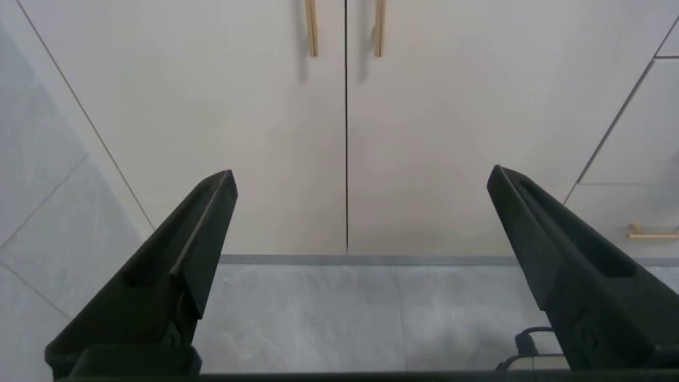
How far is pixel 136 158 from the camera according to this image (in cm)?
51.8

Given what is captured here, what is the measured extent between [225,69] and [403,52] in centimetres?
21.6

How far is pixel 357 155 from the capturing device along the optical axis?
511mm

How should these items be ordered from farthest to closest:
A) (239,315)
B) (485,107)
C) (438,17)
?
(239,315)
(485,107)
(438,17)

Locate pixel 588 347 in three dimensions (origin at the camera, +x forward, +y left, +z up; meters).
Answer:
(0.080, -0.058, -0.036)

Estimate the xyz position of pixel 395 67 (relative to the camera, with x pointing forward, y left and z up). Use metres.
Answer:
(0.419, -0.068, 0.151)

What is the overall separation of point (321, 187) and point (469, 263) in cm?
42.9

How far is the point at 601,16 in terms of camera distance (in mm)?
381

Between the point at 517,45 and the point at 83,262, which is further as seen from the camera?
the point at 83,262

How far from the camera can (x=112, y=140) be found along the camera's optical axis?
19.52 inches

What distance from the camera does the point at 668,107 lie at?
46.1 centimetres

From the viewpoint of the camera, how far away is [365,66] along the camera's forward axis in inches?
16.43

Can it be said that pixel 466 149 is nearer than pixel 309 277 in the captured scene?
Yes

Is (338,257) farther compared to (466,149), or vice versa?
(338,257)

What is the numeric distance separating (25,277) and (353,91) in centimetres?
47.8

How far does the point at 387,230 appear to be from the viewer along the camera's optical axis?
24.89 inches

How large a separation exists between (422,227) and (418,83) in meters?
0.283

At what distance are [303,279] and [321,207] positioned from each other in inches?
9.45

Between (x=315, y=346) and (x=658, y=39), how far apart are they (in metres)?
0.685

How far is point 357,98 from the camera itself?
17.57 inches

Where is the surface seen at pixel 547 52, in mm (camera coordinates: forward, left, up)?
(408, -249, 166)

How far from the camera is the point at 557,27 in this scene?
0.388 meters

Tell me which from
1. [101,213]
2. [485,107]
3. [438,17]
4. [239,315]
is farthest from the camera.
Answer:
[239,315]
